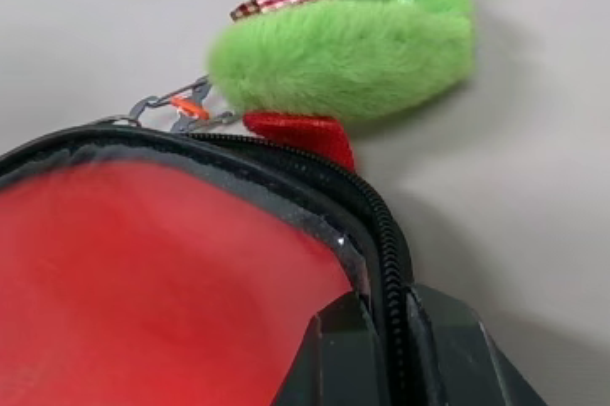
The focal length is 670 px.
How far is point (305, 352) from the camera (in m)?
0.076
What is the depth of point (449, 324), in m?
0.077
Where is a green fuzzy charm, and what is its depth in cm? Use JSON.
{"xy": [354, 56], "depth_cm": 14.4}
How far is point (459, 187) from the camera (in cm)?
14.0
